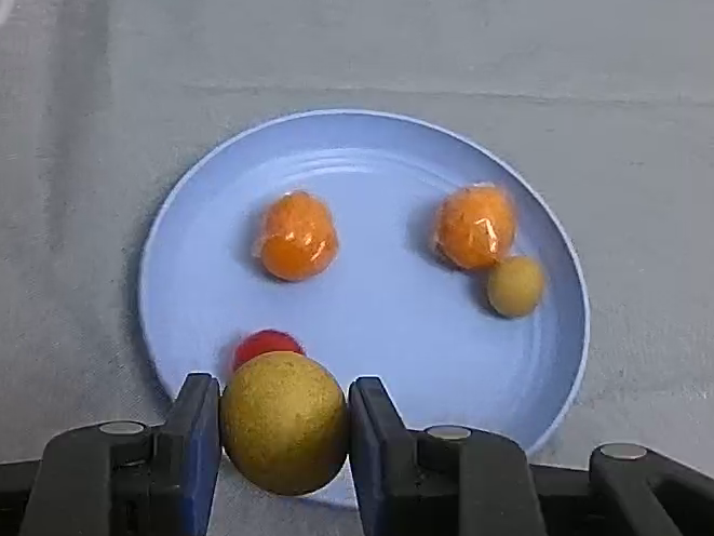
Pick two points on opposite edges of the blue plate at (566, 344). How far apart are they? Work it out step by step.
True size: about 20.4 cm
Opposite edges: (147, 235), (589, 304)
Size in the image = sqrt((589 - 147)^2 + (304 - 235)^2) = 447 px
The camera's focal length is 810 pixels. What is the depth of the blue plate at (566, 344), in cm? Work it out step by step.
Distance = focal length * true size / size in the image = 810 * 20.4 / 447 = 37.0 cm
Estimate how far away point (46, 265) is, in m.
0.323
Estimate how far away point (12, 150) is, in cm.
31.9
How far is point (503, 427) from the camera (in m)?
0.331
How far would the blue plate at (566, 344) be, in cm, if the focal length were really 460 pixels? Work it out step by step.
Distance = focal length * true size / size in the image = 460 * 20.4 / 447 = 21.0 cm
